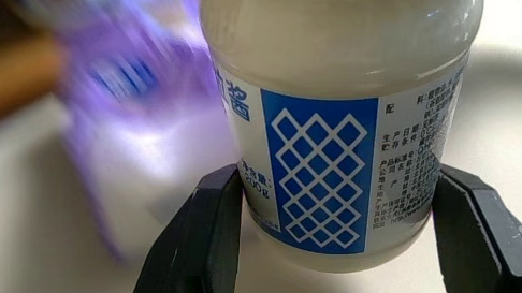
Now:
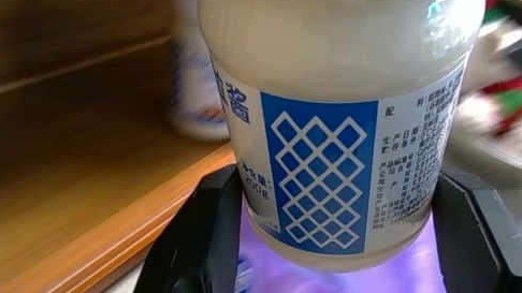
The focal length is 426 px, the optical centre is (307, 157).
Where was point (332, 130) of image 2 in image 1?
moved
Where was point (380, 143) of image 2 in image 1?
moved
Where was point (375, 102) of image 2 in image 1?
moved
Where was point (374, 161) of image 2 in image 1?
moved
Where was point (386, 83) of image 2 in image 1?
moved
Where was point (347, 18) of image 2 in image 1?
moved
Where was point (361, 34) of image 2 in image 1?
moved
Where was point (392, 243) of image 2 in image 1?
on the gripper
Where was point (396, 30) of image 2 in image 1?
moved
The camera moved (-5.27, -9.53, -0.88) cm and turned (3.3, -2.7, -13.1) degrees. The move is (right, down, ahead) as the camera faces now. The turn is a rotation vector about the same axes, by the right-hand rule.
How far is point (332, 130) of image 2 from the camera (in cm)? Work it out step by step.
Same point in image 1: it moved, so can't triangulate
Depth by eye: about 7.2 cm
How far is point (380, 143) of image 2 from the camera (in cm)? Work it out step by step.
Same point in image 1: it moved, so can't triangulate
Depth by eye: about 7.5 cm
